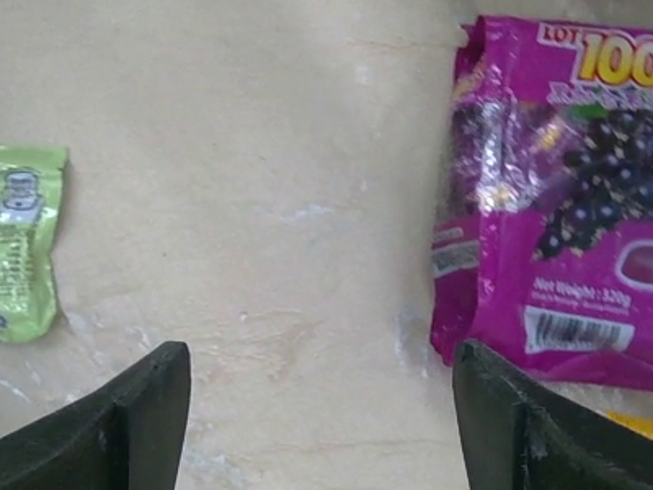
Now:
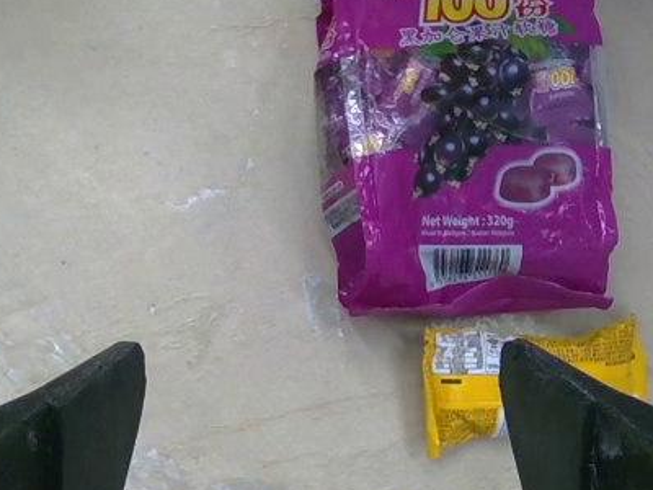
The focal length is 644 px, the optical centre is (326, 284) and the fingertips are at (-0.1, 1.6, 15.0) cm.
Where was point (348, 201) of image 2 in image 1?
[463, 249]
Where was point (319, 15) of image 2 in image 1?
[461, 47]
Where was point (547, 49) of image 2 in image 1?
out of view
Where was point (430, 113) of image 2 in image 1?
[568, 178]
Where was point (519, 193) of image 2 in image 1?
[642, 273]
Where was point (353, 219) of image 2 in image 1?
[463, 266]
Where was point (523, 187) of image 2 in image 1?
[647, 267]
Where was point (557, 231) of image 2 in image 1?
out of view
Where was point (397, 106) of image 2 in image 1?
[535, 165]
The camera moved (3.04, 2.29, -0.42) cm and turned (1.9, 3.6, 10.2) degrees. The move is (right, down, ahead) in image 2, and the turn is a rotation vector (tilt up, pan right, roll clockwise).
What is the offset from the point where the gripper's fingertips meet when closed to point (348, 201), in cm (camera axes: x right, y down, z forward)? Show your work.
Match in image 1: (463, 249)
Lens distortion: small
With the camera's turn undone = (463, 249) rotated by (-1.9, -3.6, -10.2) degrees = (415, 251)
Shift in x = 415 - 348 = 67 px
Pixels from centre = 415 - 326 = 89 px
Depth = (focal length * move right - pixels from centre * move ahead) / shift = (644 * 3.04 - 89 * (-0.42)) / 67 = (1957.76 - (-37.38)) / 67 = 1995.14 / 67 = 29.8 cm
Right of the camera = (x - centre x) * depth / focal length = (348 - 326) * 29.8 / 644 = 1.0 cm
Down from the camera = (y - centre y) * depth / focal length = (201 - 284) * 29.8 / 644 = -3.8 cm
From the fingertips = (right, down, depth) - fingertips = (1.0, -3.8, 29.8) - (-0.1, 1.6, 15.0) = (1.1, -5.4, 14.8) cm
Is that point where the fingertips would close? no
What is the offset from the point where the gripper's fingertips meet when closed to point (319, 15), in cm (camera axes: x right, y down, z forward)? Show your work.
Match in image 1: (461, 47)
Lens distortion: small
With the camera's turn undone = (461, 47) rotated by (-1.9, -3.6, -10.2) degrees = (377, 57)
Shift in x = 377 - 319 = 58 px
Pixels from centre = 377 - 326 = 51 px
Depth = (focal length * move right - pixels from centre * move ahead) / shift = (644 * 3.04 - 51 * (-0.42)) / 58 = (1957.76 - (-21.42)) / 58 = 1979.18 / 58 = 34.1 cm
Right of the camera = (x - centre x) * depth / focal length = (319 - 326) * 34.1 / 644 = -0.4 cm
Down from the camera = (y - centre y) * depth / focal length = (15 - 284) * 34.1 / 644 = -14.2 cm
From the fingertips = (right, down, depth) - fingertips = (-0.4, -14.2, 34.1) - (-0.1, 1.6, 15.0) = (-0.3, -15.8, 19.1) cm
Is that point where the fingertips would close? no
